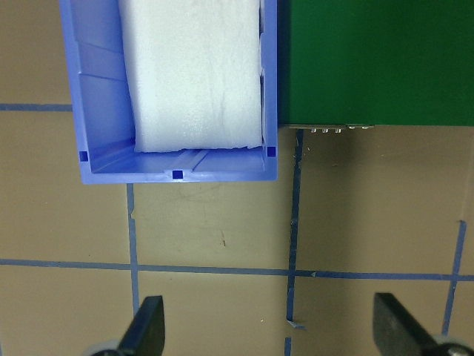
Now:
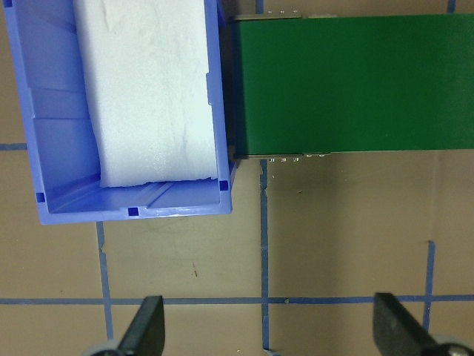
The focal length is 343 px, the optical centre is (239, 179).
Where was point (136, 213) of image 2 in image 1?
[180, 177]
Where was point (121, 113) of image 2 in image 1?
[160, 76]
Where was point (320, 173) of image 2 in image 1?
[356, 147]
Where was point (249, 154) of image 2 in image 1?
[291, 123]
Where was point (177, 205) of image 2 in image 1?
[221, 170]
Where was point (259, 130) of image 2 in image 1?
[303, 98]
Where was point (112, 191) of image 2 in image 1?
[146, 156]
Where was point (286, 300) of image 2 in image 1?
[314, 273]
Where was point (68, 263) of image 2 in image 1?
[97, 228]
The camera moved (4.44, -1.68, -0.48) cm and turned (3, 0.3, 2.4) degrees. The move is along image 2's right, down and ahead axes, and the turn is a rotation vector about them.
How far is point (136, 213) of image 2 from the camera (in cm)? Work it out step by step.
In image 1: (180, 177)
Lens distortion: small
With the camera's turn undone = (180, 177) rotated by (-3, -0.3, -2.4) degrees = (178, 197)
Shift in x = 178 - 136 = 42 px
Pixels from centre = 178 - 239 = -61 px
Depth = (focal length * move right - pixels from centre * move ahead) / shift = (343 * 4.44 - (-61) * (-0.48)) / 42 = (1522.92 - 29.28) / 42 = 1493.64 / 42 = 35.6 cm
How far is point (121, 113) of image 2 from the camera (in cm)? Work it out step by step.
In image 1: (160, 76)
Lens distortion: small
With the camera's turn undone = (160, 76) rotated by (-3, -0.3, -2.4) degrees = (155, 99)
Shift in x = 155 - 121 = 34 px
Pixels from centre = 155 - 239 = -84 px
Depth = (focal length * move right - pixels from centre * move ahead) / shift = (343 * 4.44 - (-84) * (-0.48)) / 34 = (1522.92 - 40.32) / 34 = 1482.6 / 34 = 43.6 cm
